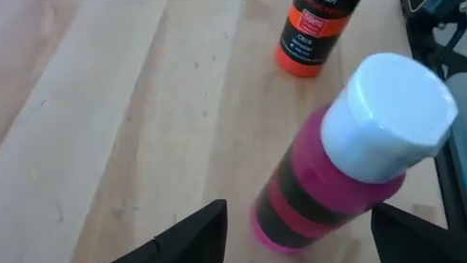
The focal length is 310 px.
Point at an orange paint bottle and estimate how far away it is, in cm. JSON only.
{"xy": [316, 29], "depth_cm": 16.7}
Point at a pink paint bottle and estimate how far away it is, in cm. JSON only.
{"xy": [347, 167], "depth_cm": 7.6}
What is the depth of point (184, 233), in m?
0.078
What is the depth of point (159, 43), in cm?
18.6
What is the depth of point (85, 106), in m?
0.155
